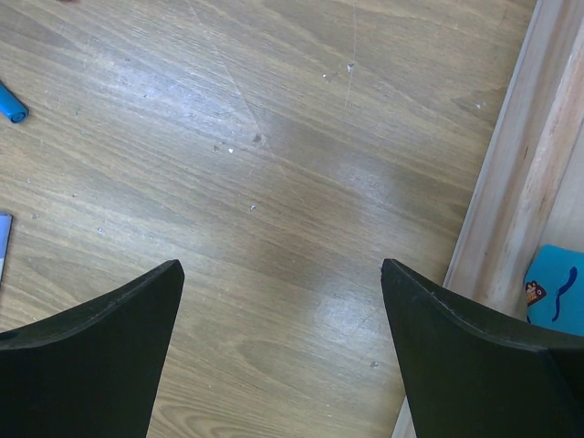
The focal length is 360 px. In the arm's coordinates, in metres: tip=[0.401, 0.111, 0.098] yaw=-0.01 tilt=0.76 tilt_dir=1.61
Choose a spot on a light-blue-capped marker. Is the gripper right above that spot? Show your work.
Light-blue-capped marker: pixel (5, 218)
Going straight down, the gripper lands at: (291, 237)
Gap right in the picture ≈ -0.188 m
Gap up in the picture ≈ 0.014 m
Picture right, in the arm's axes = (cos(yaw), sin(yaw)) = (cos(-0.01), sin(-0.01)) = (1.000, -0.010)
Picture up, in the arm's axes = (-sin(yaw), cos(yaw)) = (0.010, 1.000)
Move = gap right * picture right + gap up * picture up = -0.188 * (1.000, -0.010) + 0.014 * (0.010, 1.000) = (-0.188, 0.016) m
Goal = tip + move = (0.401, 0.111) + (-0.188, 0.016) = (0.213, 0.127) m
Length of the move = sqrt((-0.188)^2 + 0.016^2) = 0.189 m
Lined up (within 0.02 m)? 0.189 >= 0.02, so no
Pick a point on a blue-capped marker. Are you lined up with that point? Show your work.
Blue-capped marker: pixel (15, 109)
Going straight down, the gripper lands at: (291, 237)
Gap right in the picture ≈ -0.170 m
Gap up in the picture ≈ 0.082 m
Picture right, in the arm's axes = (cos(yaw), sin(yaw)) = (cos(-0.01), sin(-0.01)) = (1.000, -0.010)
Picture up, in the arm's axes = (-sin(yaw), cos(yaw)) = (0.010, 1.000)
Move = gap right * picture right + gap up * picture up = -0.170 * (1.000, -0.010) + 0.082 * (0.010, 1.000) = (-0.169, 0.084) m
Goal = tip + move = (0.401, 0.111) + (-0.169, 0.084) = (0.232, 0.195) m
Length of the move = sqrt((-0.169)^2 + 0.084^2) = 0.189 m
Lined up (within 0.02 m)? 0.189 >= 0.02, so no
